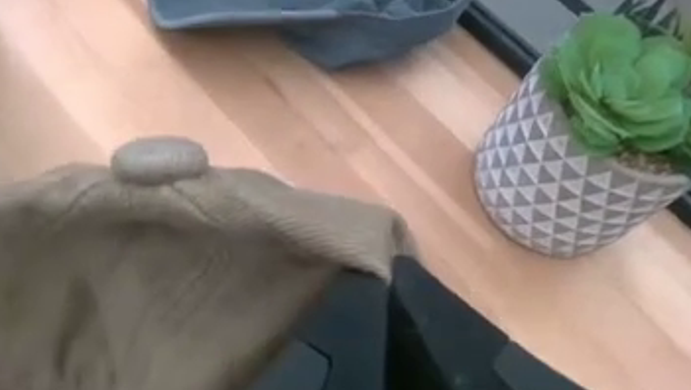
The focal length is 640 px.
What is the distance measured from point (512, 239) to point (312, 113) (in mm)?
188

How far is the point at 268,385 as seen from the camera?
6.4cm

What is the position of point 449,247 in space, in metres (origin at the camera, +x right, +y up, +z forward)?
(0.079, -0.040, 0.493)

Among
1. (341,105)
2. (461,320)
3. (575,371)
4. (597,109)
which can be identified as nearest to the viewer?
(461,320)

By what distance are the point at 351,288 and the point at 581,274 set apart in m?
0.456

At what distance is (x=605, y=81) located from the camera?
0.397 metres

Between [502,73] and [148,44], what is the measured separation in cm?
31.4

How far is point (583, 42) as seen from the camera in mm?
410

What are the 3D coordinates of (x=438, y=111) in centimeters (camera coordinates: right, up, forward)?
(7.9, 7.2, 55.3)

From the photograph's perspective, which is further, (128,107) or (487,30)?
(487,30)

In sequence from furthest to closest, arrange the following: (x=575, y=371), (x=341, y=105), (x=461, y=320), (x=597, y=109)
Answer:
(x=341, y=105) > (x=575, y=371) > (x=597, y=109) > (x=461, y=320)

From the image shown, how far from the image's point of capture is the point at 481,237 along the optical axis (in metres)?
0.502

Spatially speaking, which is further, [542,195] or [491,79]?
[491,79]

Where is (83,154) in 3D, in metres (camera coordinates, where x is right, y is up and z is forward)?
(-0.192, 0.030, 0.463)

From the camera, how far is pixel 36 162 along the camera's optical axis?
0.453 m

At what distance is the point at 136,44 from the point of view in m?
0.520

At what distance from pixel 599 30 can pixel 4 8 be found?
452 millimetres

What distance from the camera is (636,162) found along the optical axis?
1.294ft

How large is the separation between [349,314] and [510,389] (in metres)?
0.024

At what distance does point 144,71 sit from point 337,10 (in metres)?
0.162

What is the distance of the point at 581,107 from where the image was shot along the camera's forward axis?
15.29 inches

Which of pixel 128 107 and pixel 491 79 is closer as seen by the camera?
pixel 128 107

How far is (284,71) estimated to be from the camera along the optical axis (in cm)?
53.8
